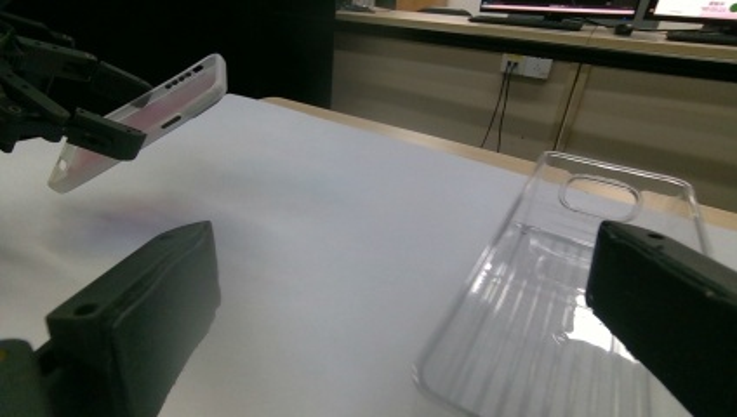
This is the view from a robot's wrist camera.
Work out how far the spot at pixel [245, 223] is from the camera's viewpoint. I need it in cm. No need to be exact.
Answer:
33
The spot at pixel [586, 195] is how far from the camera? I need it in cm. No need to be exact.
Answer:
40
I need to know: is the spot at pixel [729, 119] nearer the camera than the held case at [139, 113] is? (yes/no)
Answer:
No
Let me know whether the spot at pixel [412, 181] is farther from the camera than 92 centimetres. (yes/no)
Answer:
No
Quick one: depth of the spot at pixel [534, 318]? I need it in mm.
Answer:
247
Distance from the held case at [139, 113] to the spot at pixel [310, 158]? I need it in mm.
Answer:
187
